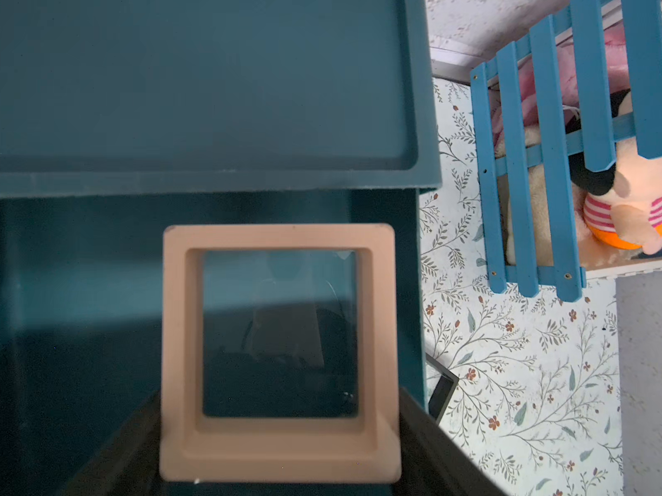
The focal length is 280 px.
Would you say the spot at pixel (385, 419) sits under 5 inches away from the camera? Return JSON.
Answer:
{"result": true}
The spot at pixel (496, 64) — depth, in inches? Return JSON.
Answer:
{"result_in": 15.3}
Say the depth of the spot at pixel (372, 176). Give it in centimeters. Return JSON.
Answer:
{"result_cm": 9.5}
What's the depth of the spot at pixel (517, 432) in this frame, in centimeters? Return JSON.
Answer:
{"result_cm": 43.3}
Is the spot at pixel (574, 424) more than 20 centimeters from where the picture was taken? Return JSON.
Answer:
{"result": true}
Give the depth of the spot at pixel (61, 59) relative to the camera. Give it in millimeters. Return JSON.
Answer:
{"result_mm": 68}
